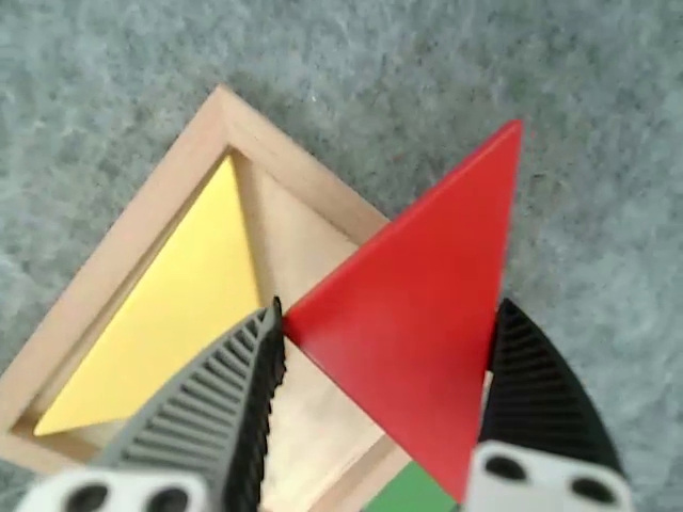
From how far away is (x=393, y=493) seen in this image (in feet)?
0.56

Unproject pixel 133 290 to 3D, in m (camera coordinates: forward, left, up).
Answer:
(0.123, 0.053, -0.008)

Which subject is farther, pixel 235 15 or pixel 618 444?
pixel 618 444

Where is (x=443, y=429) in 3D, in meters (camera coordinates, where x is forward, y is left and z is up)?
(0.125, -0.026, -0.044)

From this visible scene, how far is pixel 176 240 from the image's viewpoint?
120mm

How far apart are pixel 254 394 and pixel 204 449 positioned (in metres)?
0.02

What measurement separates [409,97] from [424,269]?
0.05 m

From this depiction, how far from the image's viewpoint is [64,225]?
0.12 metres

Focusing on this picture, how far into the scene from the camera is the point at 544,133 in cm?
14.1

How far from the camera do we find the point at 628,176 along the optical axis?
0.499ft

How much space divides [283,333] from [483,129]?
8.0cm

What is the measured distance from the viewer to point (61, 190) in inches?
4.70

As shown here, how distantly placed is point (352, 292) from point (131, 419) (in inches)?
2.05

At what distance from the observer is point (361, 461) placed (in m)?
0.17

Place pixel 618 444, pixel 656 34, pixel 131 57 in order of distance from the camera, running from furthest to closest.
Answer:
pixel 618 444, pixel 656 34, pixel 131 57

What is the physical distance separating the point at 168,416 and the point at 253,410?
0.62 inches

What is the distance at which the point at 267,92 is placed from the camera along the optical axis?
0.398ft

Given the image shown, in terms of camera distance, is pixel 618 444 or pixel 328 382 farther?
pixel 618 444

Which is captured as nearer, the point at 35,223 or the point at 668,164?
the point at 35,223

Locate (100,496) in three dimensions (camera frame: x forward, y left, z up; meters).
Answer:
(0.071, 0.035, -0.035)

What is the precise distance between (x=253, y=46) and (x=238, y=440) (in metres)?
0.09

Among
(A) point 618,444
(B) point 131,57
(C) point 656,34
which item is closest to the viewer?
(B) point 131,57

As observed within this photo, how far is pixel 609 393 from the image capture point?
185mm
